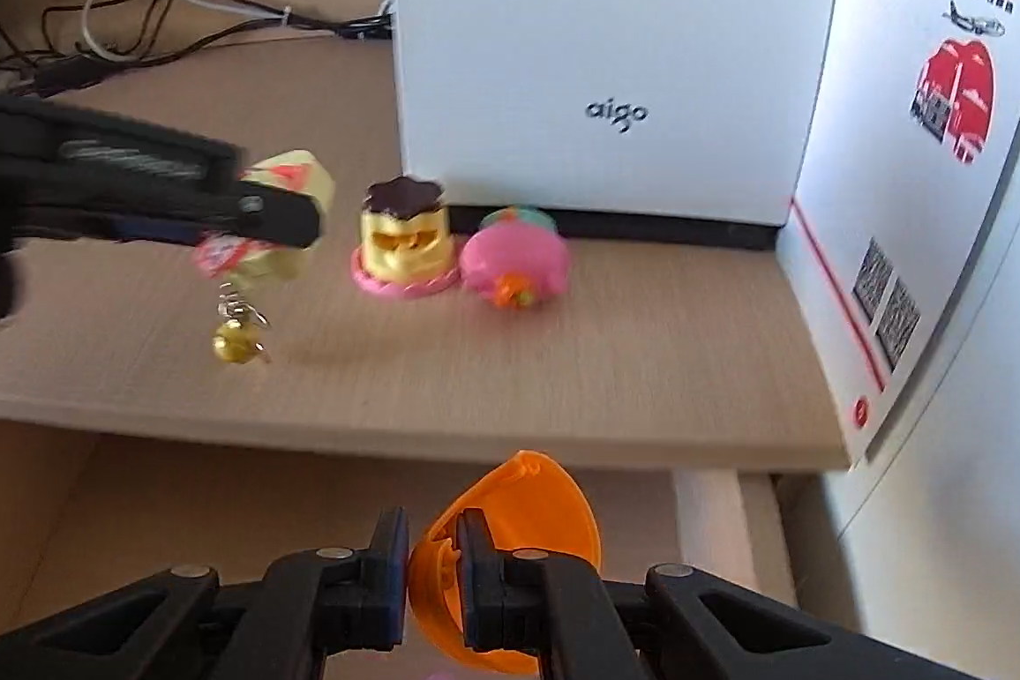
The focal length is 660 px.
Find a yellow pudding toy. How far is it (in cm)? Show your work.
Location: (403, 239)
Endpoints: (404, 175), (404, 296)
Size in the image = 296 - 175 = 121 px
Actual size ≈ 6.4 cm
Distance = focal length * actual size / size in the image = 660 * 6.4 / 121 = 34.9 cm
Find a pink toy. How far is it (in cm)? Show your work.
Location: (513, 270)
Endpoints: (460, 253), (571, 264)
Size in the image = sqrt((571 - 460)^2 + (264 - 253)^2) = 112 px
Actual size ≈ 5.5 cm
Distance = focal length * actual size / size in the image = 660 * 5.5 / 112 = 32.4 cm
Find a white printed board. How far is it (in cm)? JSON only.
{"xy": [933, 167], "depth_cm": 17.9}
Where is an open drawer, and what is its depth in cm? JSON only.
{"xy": [156, 520], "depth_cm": 37.2}
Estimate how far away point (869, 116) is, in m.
0.224
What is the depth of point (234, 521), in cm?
37.1
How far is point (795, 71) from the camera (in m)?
0.271
